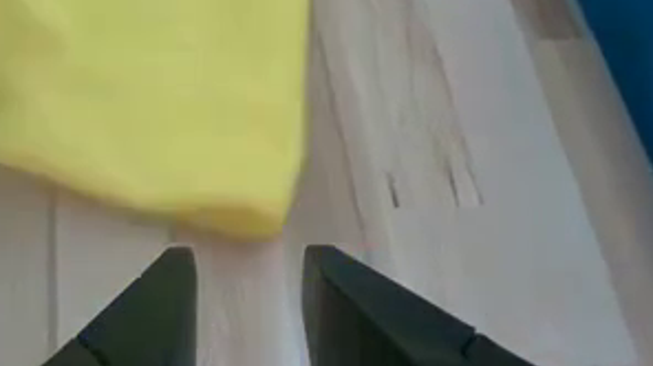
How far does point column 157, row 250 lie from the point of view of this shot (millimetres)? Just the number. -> 272
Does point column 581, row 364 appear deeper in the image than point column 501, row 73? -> No
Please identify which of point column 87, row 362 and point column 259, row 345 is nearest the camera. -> point column 87, row 362
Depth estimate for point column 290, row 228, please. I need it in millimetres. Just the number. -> 290
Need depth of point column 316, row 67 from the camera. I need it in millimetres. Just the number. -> 325
